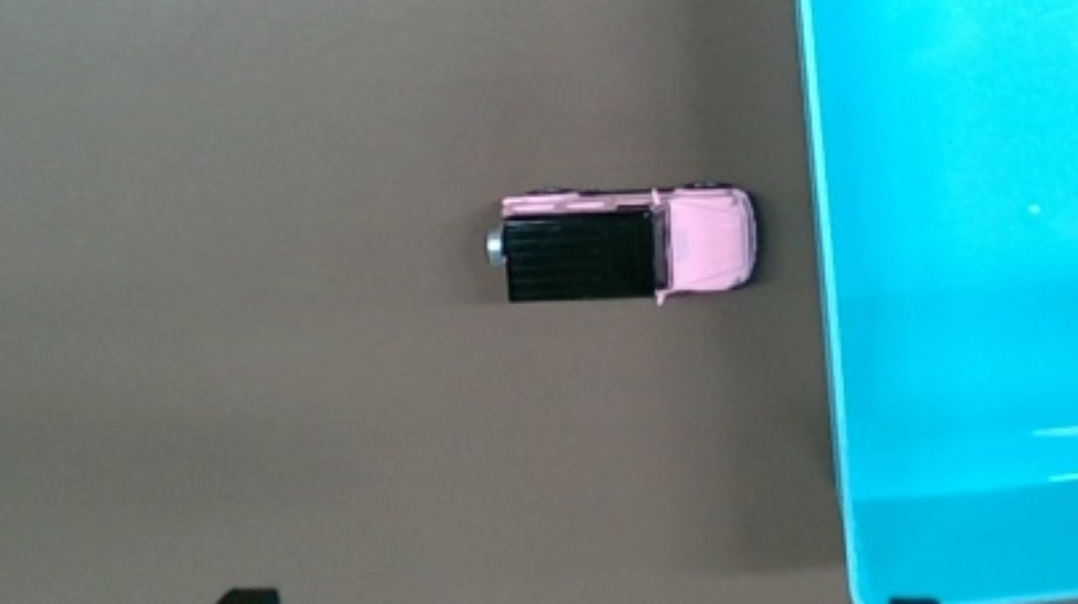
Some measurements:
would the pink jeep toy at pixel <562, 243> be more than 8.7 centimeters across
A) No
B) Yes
A
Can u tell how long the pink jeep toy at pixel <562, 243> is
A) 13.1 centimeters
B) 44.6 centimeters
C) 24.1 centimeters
A
